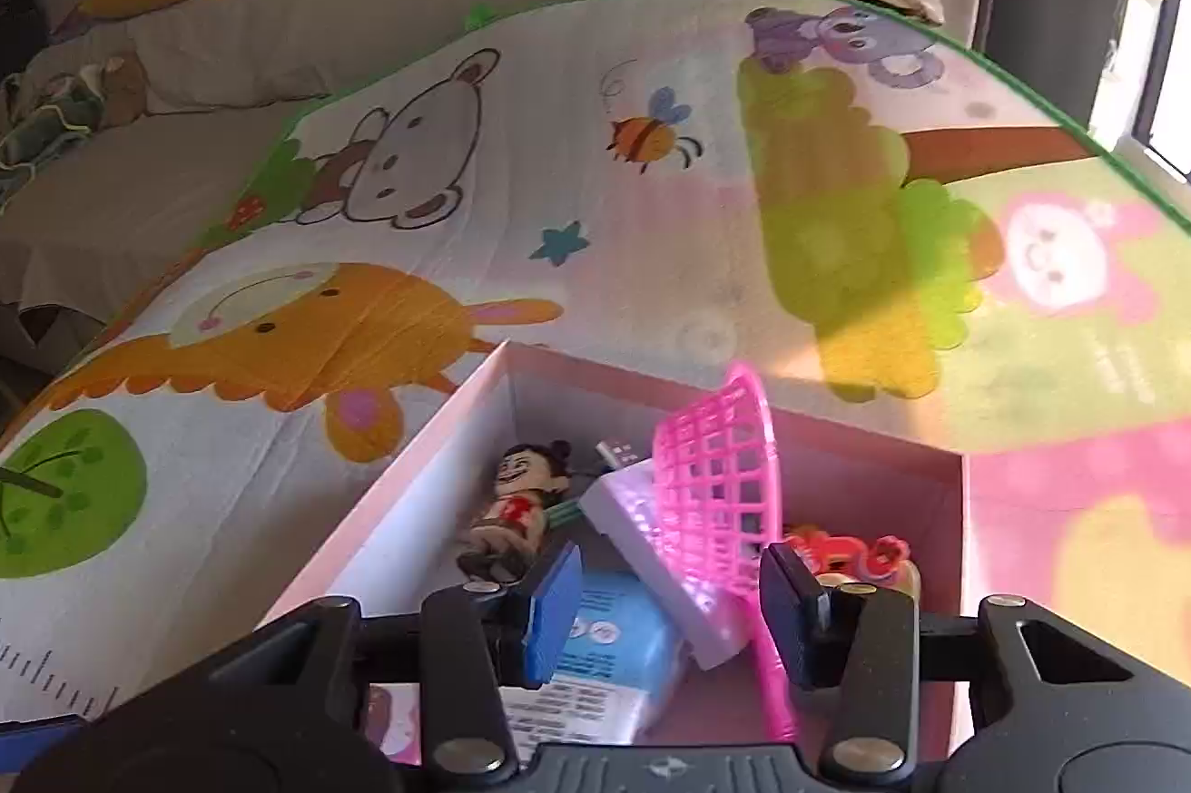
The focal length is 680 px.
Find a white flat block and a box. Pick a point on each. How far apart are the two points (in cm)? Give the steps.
White flat block: pixel (651, 555), depth ≈ 22.2 cm
Box: pixel (424, 474), depth ≈ 24.4 cm
Gap across the image ≈ 9.0 cm
Depth gap = 24.4 - 22.2 = 2.2 cm
Total distance = sqrt(gap across the image^2 + depth gap^2) = sqrt(9.0^2 + 2.2^2) = 9.3 cm
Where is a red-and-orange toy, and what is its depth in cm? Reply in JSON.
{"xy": [851, 555], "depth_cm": 21.5}
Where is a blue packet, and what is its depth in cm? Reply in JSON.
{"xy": [610, 646], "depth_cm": 20.1}
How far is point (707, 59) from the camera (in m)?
0.485
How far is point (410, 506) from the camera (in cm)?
23.8
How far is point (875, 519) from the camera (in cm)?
26.3
